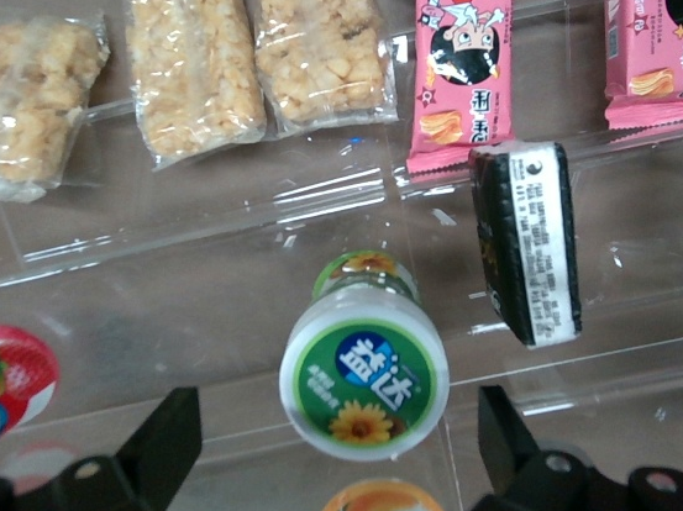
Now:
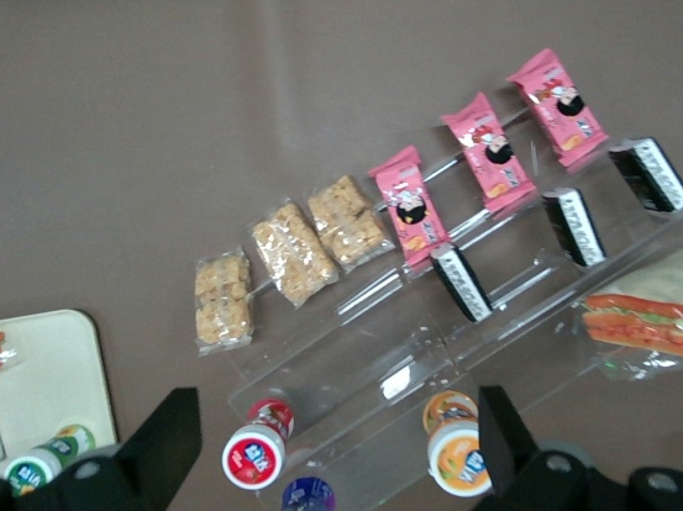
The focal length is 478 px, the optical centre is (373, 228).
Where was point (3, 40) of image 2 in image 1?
out of view
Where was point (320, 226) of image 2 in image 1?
[266, 27]
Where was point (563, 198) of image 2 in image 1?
out of view
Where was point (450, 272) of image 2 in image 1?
[523, 202]
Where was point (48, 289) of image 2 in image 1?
out of view
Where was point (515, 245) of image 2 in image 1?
[604, 214]
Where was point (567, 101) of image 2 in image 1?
out of view
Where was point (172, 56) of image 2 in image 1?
out of view
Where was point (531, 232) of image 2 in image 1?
[641, 204]
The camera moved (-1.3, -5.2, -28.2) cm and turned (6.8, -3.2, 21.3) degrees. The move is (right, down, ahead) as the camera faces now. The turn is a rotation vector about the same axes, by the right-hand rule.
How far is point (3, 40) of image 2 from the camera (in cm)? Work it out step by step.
Same point in image 1: out of view, so can't triangulate
Depth ≈ 58.5 cm
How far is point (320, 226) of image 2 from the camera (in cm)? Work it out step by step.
Same point in image 1: (266, 27)
Lens distortion: small
Corrected for the turn = (266, 27) rotated by (-6.8, 3.2, -21.3) degrees = (244, 136)
Shift in y = 136 − 226 = -90 px
Pixels from centre = 136 − 228 = -92 px
Depth = (focal length × move down − pixels from centre × move ahead) / shift = (478 × (-5.2) − (-92) × (-28.2)) / (-90) = (-2485.6 − 2594.4) / (-90) = -5080 / (-90) = 56.4 cm
